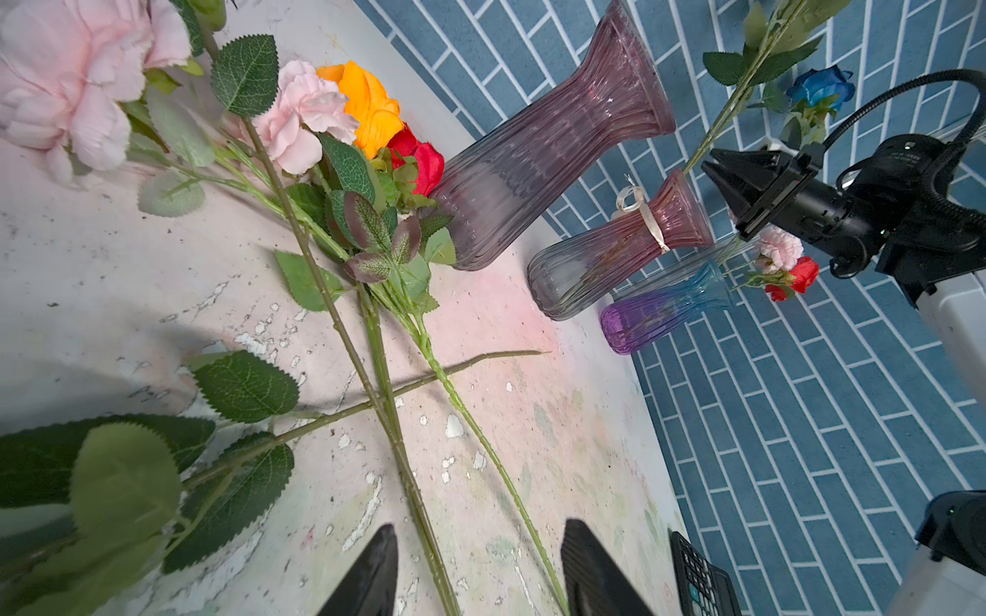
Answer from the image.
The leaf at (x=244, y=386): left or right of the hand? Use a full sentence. Aligning the TCP with the leaf at (x=244, y=386) requires a shift to the left.
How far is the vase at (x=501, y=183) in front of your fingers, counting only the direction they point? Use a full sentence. The gripper's remaining advance to be level with the vase at (x=501, y=183) is 26.8 cm.
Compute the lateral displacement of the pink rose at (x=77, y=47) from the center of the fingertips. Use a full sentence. The sideways correction needed to align the end effector with the pink rose at (x=77, y=47) is 14.2 cm to the left.
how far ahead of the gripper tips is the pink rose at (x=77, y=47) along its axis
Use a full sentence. The forward offset of the pink rose at (x=77, y=47) from the gripper's fingertips along the tool axis is 9.5 cm.
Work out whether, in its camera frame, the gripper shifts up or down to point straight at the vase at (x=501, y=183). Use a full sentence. For the jaws to point directly at the vase at (x=501, y=183), the camera frame direction is up.
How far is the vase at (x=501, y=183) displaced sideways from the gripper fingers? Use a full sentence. The lateral move that lines the hand up with the vase at (x=501, y=183) is 2.3 cm to the right.
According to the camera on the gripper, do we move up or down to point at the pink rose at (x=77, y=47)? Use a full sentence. Aiming the end effector at the pink rose at (x=77, y=47) requires, in the camera image, a move up.
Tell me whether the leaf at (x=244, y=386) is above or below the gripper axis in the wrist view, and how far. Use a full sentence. For the arm to point straight at the leaf at (x=244, y=386), its up/down shift in the gripper's own frame is 0.8 cm up.
